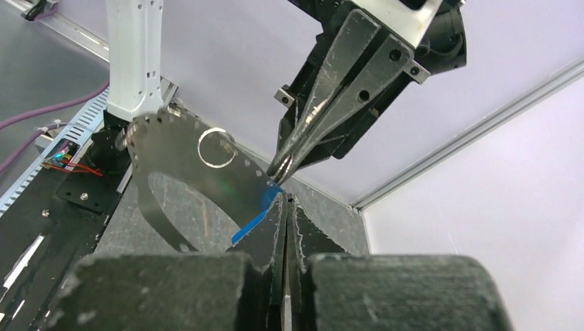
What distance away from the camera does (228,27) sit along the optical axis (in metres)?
0.665

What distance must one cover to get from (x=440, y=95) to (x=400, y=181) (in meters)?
0.314

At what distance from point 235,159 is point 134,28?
0.291m

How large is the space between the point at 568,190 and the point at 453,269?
0.839 m

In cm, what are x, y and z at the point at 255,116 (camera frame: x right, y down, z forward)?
(-9.9, -13.9, 83.7)

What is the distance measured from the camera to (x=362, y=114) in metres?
0.223

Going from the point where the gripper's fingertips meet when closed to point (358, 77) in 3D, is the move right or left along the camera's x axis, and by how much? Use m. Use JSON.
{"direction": "right", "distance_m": 0.047}

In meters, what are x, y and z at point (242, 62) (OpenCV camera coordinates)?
(-0.116, -0.253, 0.724)

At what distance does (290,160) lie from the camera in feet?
0.616

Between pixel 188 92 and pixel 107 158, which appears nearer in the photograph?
pixel 107 158

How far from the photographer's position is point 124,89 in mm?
402

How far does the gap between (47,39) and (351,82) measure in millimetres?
678

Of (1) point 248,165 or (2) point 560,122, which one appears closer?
(1) point 248,165

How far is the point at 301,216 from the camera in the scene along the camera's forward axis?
0.112 m

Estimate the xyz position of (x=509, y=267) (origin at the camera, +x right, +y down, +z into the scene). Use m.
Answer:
(0.486, 0.223, 0.654)

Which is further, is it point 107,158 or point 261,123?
point 261,123

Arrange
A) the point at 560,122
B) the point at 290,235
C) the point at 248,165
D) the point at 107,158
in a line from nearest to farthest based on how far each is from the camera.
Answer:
the point at 290,235 → the point at 248,165 → the point at 107,158 → the point at 560,122

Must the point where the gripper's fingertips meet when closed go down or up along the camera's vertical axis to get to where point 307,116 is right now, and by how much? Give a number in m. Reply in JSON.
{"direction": "up", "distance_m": 0.049}

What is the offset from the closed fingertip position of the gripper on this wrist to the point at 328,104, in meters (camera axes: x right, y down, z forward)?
(0.026, -0.058, 0.047)

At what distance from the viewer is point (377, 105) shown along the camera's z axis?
23.3 cm

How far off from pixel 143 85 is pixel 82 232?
237mm

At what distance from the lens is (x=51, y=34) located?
598 millimetres

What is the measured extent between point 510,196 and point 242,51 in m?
0.736

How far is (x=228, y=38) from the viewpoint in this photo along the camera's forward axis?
2.242 feet

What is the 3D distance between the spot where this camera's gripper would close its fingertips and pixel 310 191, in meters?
0.761

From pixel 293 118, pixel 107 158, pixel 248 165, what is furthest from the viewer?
pixel 107 158

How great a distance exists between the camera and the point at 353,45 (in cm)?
19.5
